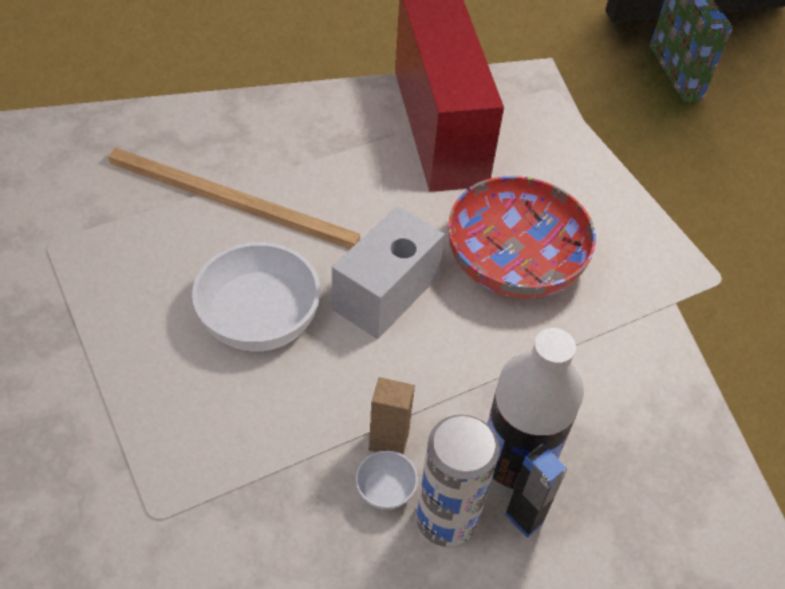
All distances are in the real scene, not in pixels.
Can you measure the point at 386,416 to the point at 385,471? about 6.6 cm
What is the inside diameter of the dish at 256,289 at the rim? about 11.1 cm
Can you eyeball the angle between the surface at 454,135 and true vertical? about 0 deg
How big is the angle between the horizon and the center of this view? about 52 deg
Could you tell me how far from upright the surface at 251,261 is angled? about 22 deg
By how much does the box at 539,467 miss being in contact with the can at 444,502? about 2.4 cm
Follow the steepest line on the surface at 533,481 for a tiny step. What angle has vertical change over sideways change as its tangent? about 90 deg
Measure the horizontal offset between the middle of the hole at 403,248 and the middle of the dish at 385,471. about 21.7 cm
